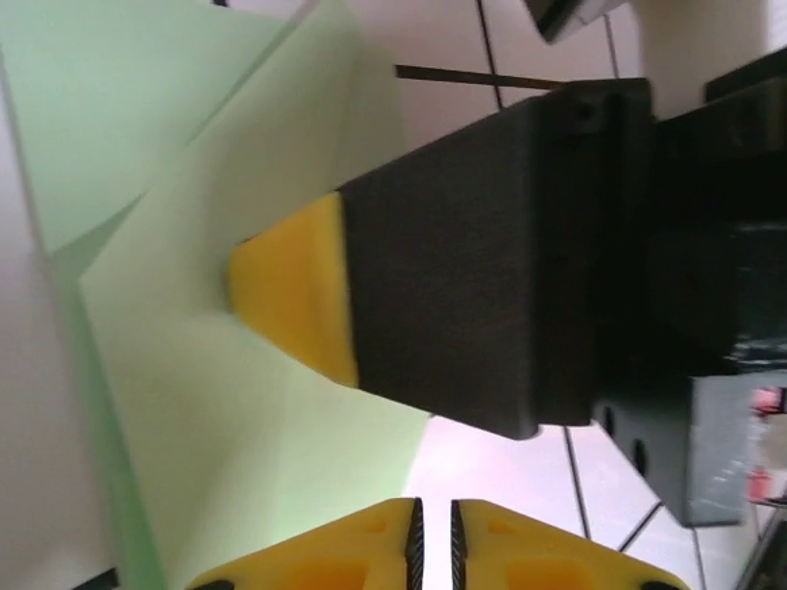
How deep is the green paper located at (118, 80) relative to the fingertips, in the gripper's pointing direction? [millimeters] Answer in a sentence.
Ignoring sideways offset, the green paper located at (118, 80) is ahead of the fingertips along the gripper's pointing direction by 48 mm.
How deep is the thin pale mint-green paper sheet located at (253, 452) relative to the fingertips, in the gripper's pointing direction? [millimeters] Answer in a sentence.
Ignoring sideways offset, the thin pale mint-green paper sheet located at (253, 452) is ahead of the fingertips along the gripper's pointing direction by 27 mm.
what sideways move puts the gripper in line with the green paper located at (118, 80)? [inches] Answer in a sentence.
I need to move sideways to line up with the green paper located at (118, 80), and the move is 2.5 in left.
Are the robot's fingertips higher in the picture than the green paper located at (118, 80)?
No.
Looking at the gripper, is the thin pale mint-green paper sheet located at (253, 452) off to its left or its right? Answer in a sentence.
To bring the tool in line with the thin pale mint-green paper sheet located at (253, 452), nudge it left.
